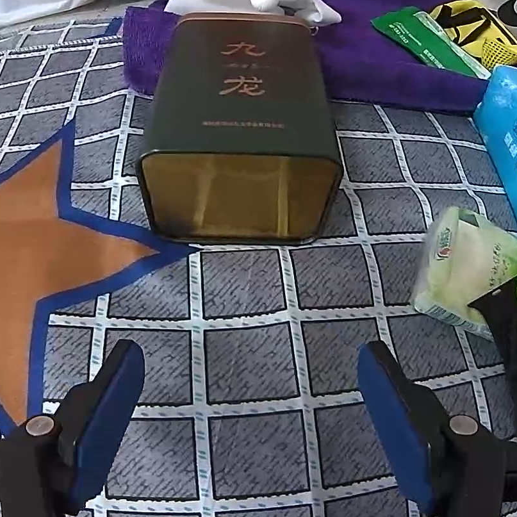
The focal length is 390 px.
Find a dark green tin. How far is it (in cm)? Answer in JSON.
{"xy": [242, 133], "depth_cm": 14.3}
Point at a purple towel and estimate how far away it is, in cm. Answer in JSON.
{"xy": [385, 70], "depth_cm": 23.1}
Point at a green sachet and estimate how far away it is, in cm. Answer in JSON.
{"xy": [423, 42], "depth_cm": 29.1}
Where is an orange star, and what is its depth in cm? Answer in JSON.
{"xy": [0, 261], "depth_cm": 17.2}
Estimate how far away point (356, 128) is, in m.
0.239
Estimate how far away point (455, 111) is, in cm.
25.8
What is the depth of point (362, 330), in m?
0.170
